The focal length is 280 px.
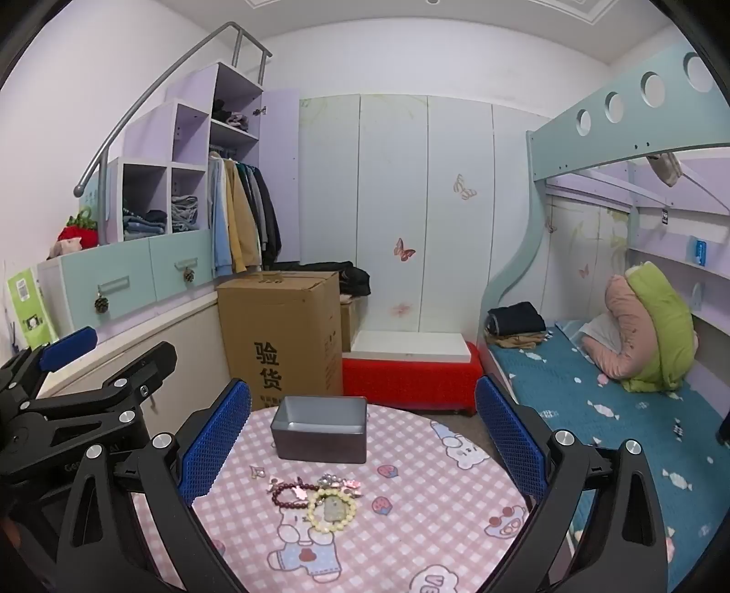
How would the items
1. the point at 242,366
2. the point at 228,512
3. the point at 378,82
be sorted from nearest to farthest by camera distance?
the point at 228,512, the point at 242,366, the point at 378,82

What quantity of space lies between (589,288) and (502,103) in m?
1.32

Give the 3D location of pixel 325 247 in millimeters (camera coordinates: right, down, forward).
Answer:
(-211, -343, 1688)

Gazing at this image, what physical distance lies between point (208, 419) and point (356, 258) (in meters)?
1.63

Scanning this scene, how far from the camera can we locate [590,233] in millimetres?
1338

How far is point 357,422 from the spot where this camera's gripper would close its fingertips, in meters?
0.39

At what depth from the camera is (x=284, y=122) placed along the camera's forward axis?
1.42 meters

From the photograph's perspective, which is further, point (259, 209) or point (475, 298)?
point (475, 298)

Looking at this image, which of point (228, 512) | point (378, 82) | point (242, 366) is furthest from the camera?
point (378, 82)

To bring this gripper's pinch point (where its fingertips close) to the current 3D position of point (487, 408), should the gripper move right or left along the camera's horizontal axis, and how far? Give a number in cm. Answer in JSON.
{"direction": "right", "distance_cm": 5.0}

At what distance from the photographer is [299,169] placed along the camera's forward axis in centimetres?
157.0

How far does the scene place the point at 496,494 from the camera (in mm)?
303

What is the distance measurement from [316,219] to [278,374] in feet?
3.17

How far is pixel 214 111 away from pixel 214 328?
1.13 m

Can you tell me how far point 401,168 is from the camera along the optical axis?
148.6 cm

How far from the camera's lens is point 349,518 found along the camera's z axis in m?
0.29

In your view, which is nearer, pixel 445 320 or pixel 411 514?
pixel 411 514

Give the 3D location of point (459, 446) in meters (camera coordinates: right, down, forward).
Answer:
(0.168, 0.242, 0.413)

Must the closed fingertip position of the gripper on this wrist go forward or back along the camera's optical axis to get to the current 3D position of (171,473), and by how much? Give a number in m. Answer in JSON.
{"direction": "back", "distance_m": 0.075}

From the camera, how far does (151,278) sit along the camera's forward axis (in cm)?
82.2

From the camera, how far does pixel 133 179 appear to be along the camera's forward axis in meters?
0.79

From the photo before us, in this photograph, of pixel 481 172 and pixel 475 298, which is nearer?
pixel 481 172

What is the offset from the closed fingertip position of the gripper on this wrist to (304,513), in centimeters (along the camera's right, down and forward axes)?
(-7.6, 24.4, 16.8)

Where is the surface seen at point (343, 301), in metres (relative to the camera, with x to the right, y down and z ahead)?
(-0.081, -0.013, 1.428)

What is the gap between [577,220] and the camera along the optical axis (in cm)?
133.9

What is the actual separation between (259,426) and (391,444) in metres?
0.24

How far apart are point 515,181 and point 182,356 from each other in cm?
189.1
